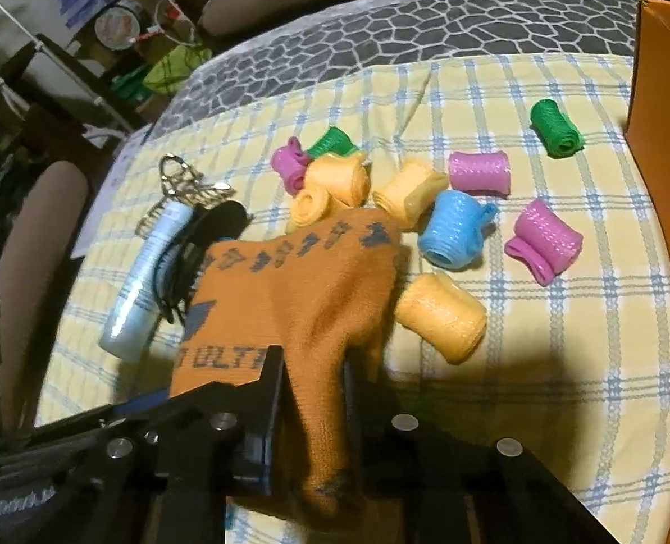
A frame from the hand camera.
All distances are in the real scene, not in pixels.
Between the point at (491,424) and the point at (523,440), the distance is 1.7 cm.
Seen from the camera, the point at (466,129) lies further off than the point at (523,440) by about 7.8 cm.
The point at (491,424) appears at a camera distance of 12.3 cm.
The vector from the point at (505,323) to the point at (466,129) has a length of 12.3 cm.
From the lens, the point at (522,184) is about 16.3 cm away.
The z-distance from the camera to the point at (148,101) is 119.2 cm.
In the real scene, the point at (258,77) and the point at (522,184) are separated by 30.8 cm, point to point.
